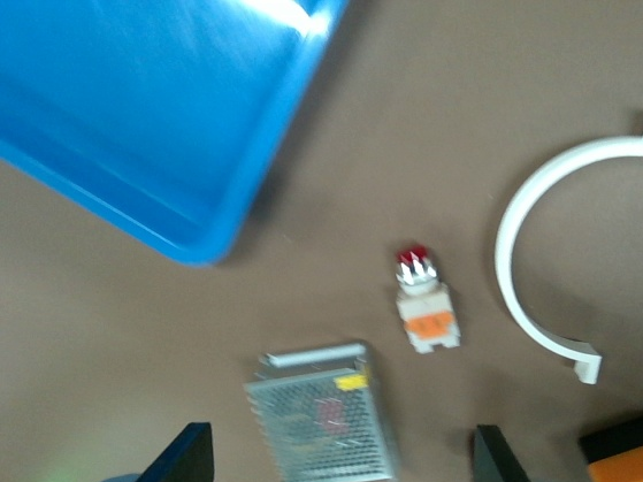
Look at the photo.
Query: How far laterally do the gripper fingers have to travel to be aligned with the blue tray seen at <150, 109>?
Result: Roughly 159 millimetres to the left.
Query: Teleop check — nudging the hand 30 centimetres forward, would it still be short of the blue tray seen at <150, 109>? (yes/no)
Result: No.
